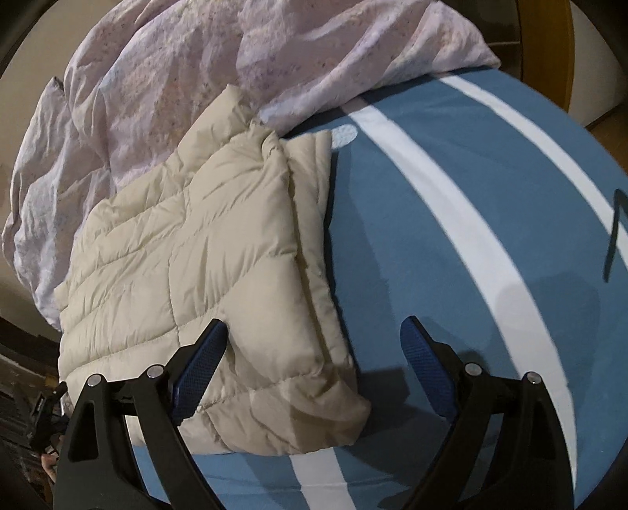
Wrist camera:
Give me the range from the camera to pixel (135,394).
5.0 centimeters.
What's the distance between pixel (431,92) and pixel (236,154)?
21.6 centimeters.
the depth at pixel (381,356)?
11.6 centimeters.
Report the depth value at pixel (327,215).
17.3 centimeters.
